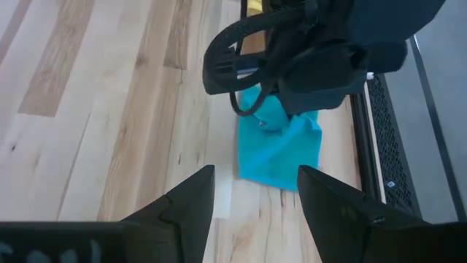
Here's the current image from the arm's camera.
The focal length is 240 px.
> Along the line the hand is pointing, how far ahead of the fingertips does the teal towel at pixel column 281, row 149 lie? Tell me briefly.
25.9 centimetres more.
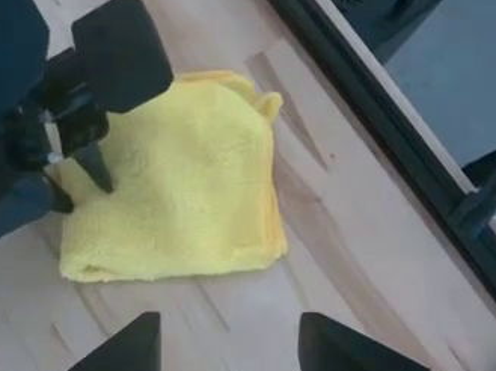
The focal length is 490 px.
> Along the line the hand is pointing, how far ahead of the fingertips does the folded towel at pixel column 183, row 183 lie? Tell me briefly.
23.2 centimetres more.
